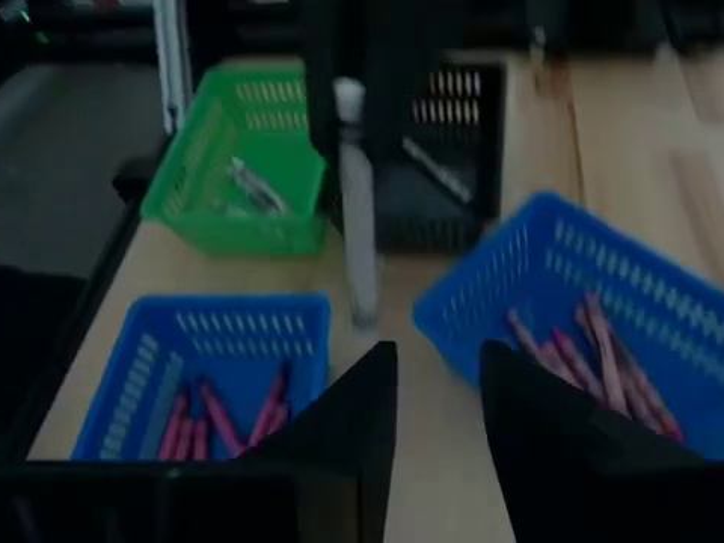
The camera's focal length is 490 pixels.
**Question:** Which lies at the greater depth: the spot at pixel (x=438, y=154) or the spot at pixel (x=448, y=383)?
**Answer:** the spot at pixel (x=438, y=154)

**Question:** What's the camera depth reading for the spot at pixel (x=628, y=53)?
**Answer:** 41.8 cm

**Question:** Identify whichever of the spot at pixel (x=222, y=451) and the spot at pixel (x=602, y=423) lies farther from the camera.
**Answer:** the spot at pixel (x=222, y=451)

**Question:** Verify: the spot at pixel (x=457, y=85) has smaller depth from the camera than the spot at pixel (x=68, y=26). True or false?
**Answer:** true

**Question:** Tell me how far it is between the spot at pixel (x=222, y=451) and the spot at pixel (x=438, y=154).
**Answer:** 26.0 cm

